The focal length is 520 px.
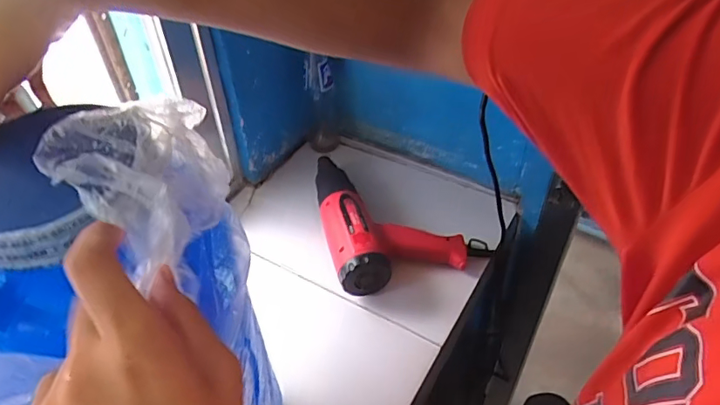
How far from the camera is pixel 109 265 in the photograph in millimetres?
203

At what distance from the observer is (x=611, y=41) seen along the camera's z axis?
0.845 ft

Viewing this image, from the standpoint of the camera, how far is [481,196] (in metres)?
0.94

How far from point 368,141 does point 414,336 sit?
0.44 m

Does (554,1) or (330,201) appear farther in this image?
(330,201)

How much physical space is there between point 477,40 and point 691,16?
0.10 m

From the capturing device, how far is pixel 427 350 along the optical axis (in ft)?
2.27

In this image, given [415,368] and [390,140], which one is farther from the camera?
[390,140]

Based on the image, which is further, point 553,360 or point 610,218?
point 553,360

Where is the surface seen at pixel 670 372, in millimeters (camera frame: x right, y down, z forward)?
(154, 84, 259)

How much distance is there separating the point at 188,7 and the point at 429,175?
67.5 cm

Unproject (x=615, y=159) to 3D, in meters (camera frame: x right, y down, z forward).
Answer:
(0.152, -0.026, 0.310)

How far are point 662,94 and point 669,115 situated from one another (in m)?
0.01

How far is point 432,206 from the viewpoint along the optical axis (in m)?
0.96

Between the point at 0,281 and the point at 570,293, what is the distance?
195.3 centimetres

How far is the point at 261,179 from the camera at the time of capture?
948 millimetres

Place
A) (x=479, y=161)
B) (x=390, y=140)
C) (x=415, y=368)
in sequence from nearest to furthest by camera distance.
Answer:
(x=415, y=368)
(x=479, y=161)
(x=390, y=140)

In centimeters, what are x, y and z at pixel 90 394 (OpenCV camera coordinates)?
(-9.7, 6.9, 18.7)

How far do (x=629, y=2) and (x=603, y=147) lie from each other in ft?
0.28

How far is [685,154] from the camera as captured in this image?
26.3 centimetres

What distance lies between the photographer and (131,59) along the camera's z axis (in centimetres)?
89.1

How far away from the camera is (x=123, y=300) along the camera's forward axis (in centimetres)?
19.9

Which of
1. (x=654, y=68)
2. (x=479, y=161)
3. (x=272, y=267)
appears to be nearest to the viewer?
(x=654, y=68)
